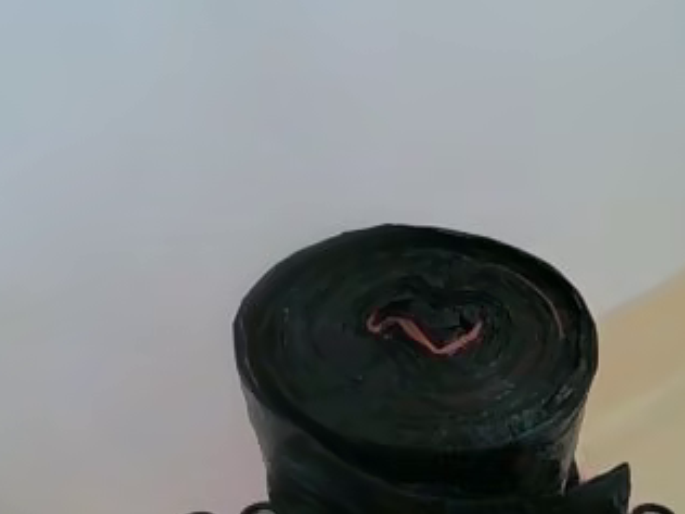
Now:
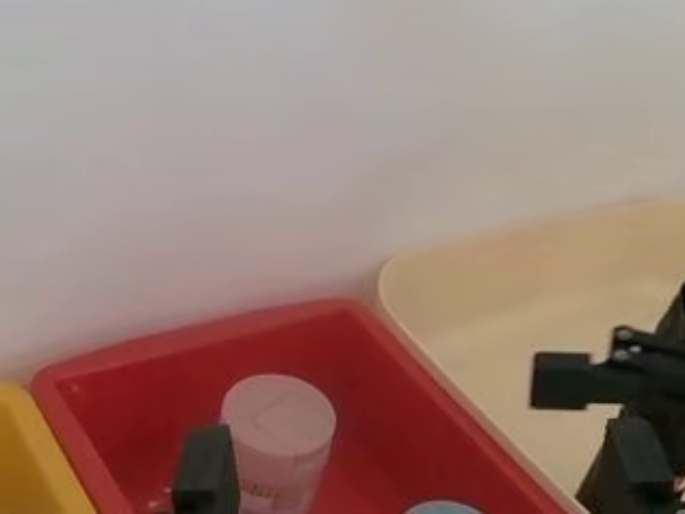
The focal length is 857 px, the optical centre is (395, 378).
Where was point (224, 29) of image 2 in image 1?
[288, 215]
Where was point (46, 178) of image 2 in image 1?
[158, 405]
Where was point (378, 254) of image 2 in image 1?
hidden
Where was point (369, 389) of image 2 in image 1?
hidden
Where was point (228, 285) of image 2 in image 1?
hidden
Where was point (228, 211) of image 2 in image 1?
hidden
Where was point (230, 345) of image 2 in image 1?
hidden
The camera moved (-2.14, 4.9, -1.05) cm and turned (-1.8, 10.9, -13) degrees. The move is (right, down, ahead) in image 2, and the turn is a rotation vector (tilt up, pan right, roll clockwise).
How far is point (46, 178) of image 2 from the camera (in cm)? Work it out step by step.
Same point in image 1: (158, 405)
Lens distortion: small
With the camera's turn undone = (158, 405) rotated by (1.8, -10.9, 13) degrees = (-25, 302)
Shift in y = 302 − 178 = 124 px
Pixels from centre = 302 − 378 = -76 px
Depth = (focal length × move down − pixels from centre × move ahead) ÷ shift = (857 × 4.9 − (-76) × (-1.05)) ÷ 124 = (4199.3 − 79.8) ÷ 124 = 4119.5 ÷ 124 = 33.2 cm
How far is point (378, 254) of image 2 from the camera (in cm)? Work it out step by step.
Same point in image 1: hidden, so can't triangulate
Depth ≈ 50.5 cm
